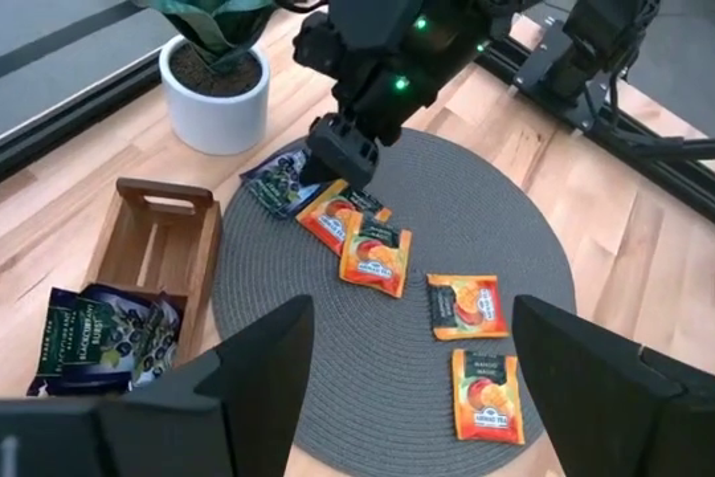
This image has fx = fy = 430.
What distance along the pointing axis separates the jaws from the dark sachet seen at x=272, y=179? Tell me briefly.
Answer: The dark sachet seen at x=272, y=179: 32.6cm.
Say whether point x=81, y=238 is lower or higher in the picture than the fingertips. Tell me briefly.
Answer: In the picture, point x=81, y=238 appears higher than the fingertips.
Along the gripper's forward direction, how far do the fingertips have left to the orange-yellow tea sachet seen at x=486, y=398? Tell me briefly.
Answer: Approx. 21.4cm.
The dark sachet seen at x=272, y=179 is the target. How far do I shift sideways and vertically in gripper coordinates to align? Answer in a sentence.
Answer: Move the gripper 11.6cm to the left and 3.1cm down.
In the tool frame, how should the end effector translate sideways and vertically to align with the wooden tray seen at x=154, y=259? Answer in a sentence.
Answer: Go 19.8cm to the left and 8.0cm down.
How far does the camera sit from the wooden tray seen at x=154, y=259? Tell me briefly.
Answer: 35.9cm, roughly.
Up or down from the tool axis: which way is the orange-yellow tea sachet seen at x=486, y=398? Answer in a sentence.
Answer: It's down in the gripper's frame.
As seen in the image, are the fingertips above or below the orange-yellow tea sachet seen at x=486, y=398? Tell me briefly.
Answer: In the image, the fingertips are above the orange-yellow tea sachet seen at x=486, y=398.
